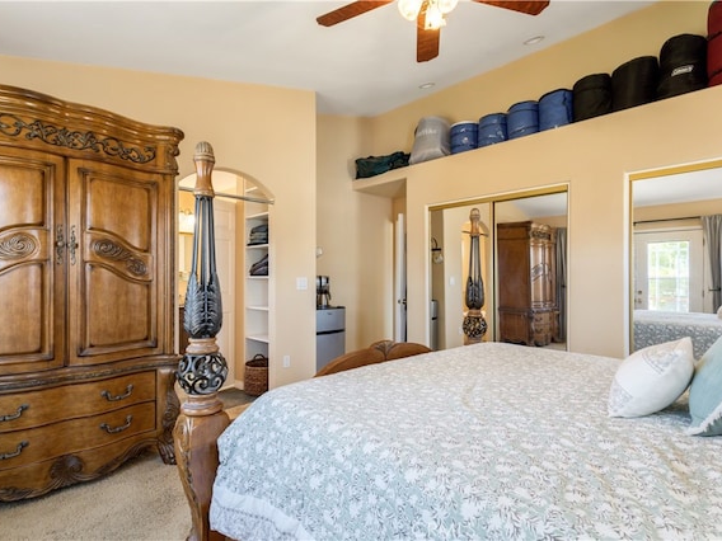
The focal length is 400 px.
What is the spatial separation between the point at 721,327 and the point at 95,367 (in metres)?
3.70

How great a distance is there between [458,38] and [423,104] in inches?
50.2

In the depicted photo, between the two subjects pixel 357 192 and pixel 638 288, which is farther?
pixel 357 192

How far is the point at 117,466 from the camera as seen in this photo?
8.05ft

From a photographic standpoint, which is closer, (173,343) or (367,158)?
(173,343)

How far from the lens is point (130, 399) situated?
2.50m

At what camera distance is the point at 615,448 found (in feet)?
3.34

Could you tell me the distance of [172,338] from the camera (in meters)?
2.70

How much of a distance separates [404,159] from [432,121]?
0.56 m

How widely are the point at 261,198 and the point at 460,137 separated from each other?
2031mm

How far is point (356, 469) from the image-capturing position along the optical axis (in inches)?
41.3

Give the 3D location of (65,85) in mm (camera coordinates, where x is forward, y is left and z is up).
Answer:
(3169, 2304, 1444)

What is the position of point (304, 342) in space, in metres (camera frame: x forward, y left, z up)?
(4.03, 0.56, -0.72)

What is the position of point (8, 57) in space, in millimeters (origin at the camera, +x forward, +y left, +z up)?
(3029, 2624, 1586)

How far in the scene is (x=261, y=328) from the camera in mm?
4672

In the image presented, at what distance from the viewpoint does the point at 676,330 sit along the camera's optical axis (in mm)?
2576

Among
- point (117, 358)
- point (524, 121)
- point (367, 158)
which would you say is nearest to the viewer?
point (117, 358)

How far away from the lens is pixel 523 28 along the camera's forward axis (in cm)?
308

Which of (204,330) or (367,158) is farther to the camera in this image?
(367,158)

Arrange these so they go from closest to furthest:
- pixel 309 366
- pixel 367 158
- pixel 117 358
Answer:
pixel 117 358 → pixel 309 366 → pixel 367 158

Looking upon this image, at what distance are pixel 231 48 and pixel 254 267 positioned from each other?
2.18 metres

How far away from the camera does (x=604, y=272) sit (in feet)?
9.49

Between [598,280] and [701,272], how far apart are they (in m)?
0.59
